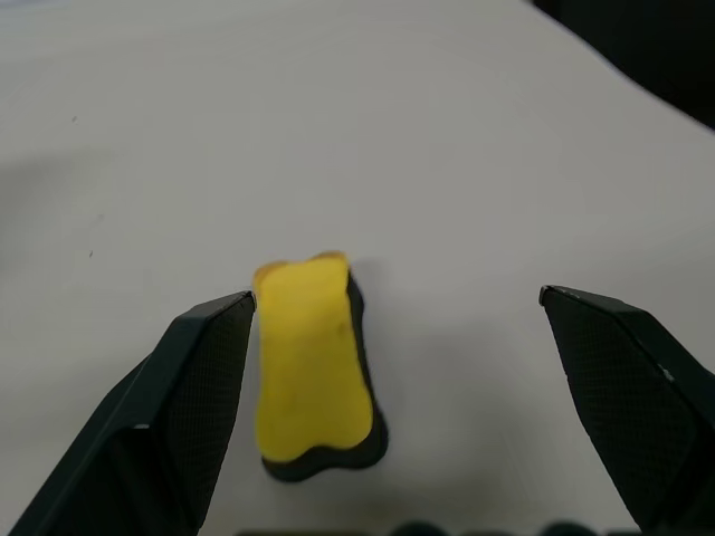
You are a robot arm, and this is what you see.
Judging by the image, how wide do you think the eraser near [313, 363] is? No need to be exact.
3 cm.
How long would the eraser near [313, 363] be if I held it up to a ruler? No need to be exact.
7 cm.
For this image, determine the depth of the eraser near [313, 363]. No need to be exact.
13 cm.
